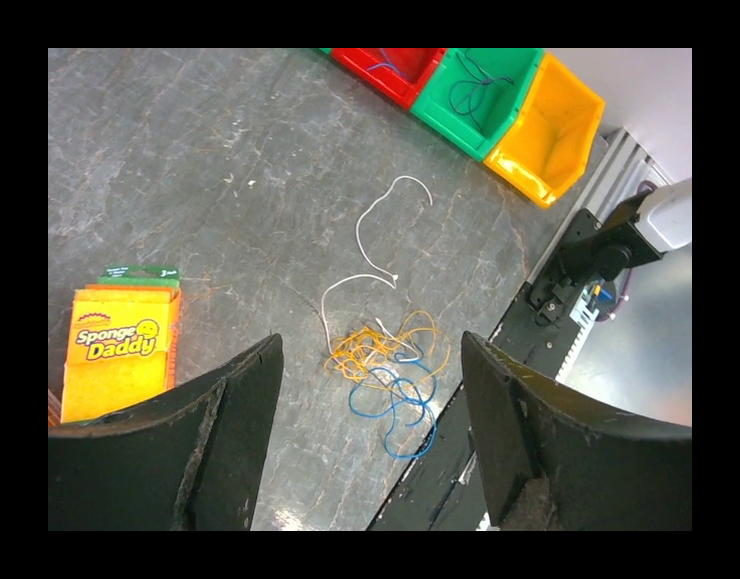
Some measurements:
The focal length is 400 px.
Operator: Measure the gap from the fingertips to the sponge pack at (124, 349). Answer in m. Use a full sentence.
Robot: The gap between the jaw tips and the sponge pack at (124, 349) is about 0.272 m.
